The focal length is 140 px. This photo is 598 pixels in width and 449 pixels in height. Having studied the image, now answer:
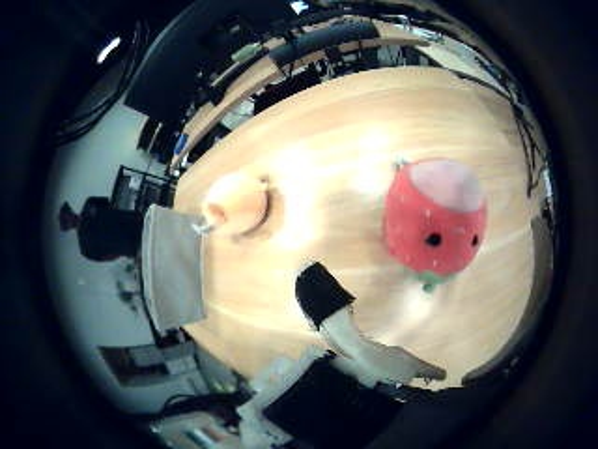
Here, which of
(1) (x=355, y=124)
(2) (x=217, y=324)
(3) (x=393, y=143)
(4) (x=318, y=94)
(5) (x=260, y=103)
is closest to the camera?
(3) (x=393, y=143)

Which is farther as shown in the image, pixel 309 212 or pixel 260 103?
pixel 260 103

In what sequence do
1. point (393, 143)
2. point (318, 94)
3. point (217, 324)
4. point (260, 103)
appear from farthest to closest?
point (260, 103) → point (217, 324) → point (318, 94) → point (393, 143)

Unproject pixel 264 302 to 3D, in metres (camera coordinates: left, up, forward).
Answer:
(0.066, -0.159, 0.249)

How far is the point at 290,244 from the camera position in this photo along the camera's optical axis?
9.50 inches

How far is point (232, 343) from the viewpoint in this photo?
0.28m

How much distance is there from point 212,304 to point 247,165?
15.64 inches

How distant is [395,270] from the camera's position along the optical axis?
162 mm

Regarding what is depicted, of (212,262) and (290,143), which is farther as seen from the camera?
(212,262)

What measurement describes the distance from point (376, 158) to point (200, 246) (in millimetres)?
487

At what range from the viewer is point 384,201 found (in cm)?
18.2

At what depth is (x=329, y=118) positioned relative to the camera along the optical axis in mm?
241

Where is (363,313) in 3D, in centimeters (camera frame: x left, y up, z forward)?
(-9.6, -13.5, 17.0)

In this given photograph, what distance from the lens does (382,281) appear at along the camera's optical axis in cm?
16.8

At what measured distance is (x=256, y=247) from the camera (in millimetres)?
275

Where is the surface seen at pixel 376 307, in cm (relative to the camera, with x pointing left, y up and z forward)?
(-11.2, -12.3, 16.4)

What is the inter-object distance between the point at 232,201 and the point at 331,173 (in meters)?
0.17

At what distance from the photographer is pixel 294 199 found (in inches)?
9.88

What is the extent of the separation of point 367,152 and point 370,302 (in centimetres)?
22.9

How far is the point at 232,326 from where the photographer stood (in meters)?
0.28

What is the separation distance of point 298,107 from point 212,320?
63.5cm

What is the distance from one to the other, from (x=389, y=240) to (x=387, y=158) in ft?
0.45
